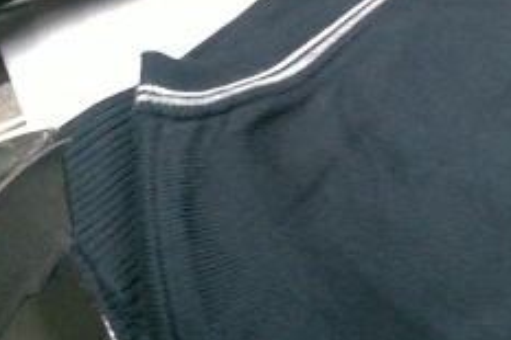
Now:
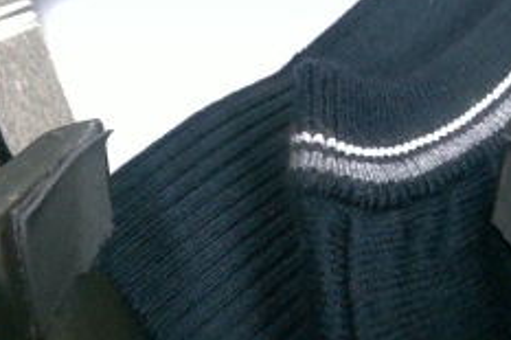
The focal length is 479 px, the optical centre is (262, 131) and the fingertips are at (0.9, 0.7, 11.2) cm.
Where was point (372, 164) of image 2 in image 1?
[180, 99]
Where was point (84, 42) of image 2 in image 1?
[43, 73]
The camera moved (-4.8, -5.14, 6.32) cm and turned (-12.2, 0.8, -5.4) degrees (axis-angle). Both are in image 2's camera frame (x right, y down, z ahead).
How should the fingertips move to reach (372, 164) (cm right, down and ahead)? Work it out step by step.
In image 1: (180, 99)
Lens distortion: small
With the camera's turn undone = (180, 99) rotated by (12.2, -0.8, 5.4) degrees = (178, -15)
Disparity in x = 178 - 372 = -194 px
Pixels from centre = 178 - 262 = -84 px
Depth = (focal length · move right - pixels from centre · move ahead) / disparity = (479 · (-4.8) - (-84) · 6.32) / (-194) = (-2299.2 - (-530.88)) / (-194) = -1768.32 / (-194) = 9.1 cm
Right of the camera = (x - centre x) · depth / focal length = (372 - 262) · 9.1 / 479 = 2.1 cm
Down from the camera = (y - centre y) · depth / focal length = (164 - 131) · 9.1 / 479 = 0.6 cm
From the fingertips = (right, down, depth) - fingertips = (2.1, 0.6, 9.1) - (0.9, 0.7, 11.2) = (1.2, -0.1, -2.1) cm
Would the fingertips close on that exact spot? yes
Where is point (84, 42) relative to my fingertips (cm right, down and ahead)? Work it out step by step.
In image 1: (43, 73)
Lens distortion: small
With the camera's turn undone = (43, 73) rotated by (12.2, -0.8, 5.4) degrees = (34, -58)
Disparity in y = -58 - 42 = -100 px
Pixels from centre = -58 - 131 = -189 px
Depth = (focal length · move down - pixels from centre · move ahead) / disparity = (479 · (-5.14) - (-189) · 6.32) / (-100) = (-2462.06 - (-1194.48)) / (-100) = -1267.58 / (-100) = 12.7 cm
Right of the camera = (x - centre x) · depth / focal length = (84 - 262) · 12.7 / 479 = -4.7 cm
Down from the camera = (y - centre y) · depth / focal length = (42 - 131) · 12.7 / 479 = -2.4 cm
From the fingertips = (right, down, depth) - fingertips = (-4.7, -2.4, 12.7) - (0.9, 0.7, 11.2) = (-5.6, -3.1, 1.5) cm
Would the fingertips close on that exact spot? no
